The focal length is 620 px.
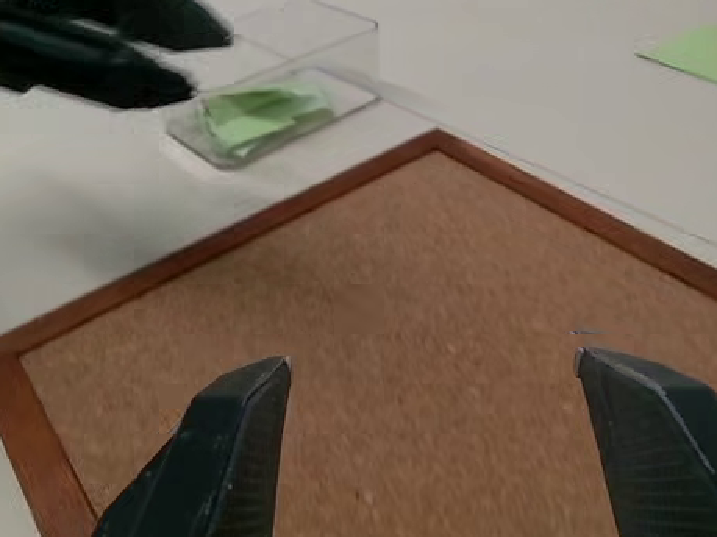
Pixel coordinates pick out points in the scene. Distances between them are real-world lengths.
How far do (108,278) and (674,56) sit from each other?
17.64 inches

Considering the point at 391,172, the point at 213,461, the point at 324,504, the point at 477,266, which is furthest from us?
the point at 391,172

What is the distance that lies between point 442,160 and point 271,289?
0.470 ft

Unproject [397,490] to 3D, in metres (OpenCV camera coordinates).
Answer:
(0.014, 0.077, 0.208)

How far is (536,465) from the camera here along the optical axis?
211 mm

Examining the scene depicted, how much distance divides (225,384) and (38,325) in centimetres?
24.1

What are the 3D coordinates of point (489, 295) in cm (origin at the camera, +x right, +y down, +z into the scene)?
(6.0, 1.3, 27.8)

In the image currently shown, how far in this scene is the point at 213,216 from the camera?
36.2 centimetres

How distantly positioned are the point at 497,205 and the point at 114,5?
20.5cm

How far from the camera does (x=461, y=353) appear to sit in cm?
25.4

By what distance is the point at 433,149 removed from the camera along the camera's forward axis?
38.0 cm

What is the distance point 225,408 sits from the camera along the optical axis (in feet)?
0.25

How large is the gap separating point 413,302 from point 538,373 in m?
0.07

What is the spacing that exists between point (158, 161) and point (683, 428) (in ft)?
1.30

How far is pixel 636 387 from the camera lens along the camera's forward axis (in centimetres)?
8.0

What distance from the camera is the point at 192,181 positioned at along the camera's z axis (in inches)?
15.49

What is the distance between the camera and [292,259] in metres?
0.31

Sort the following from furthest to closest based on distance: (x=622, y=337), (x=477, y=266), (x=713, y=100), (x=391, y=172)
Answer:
1. (x=713, y=100)
2. (x=391, y=172)
3. (x=477, y=266)
4. (x=622, y=337)

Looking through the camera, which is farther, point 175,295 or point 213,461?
point 175,295

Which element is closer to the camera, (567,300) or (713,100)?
(567,300)

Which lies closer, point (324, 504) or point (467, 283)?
point (324, 504)

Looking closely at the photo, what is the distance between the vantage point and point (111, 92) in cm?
22.7

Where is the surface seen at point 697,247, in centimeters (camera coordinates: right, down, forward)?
(17.3, -1.1, 30.8)
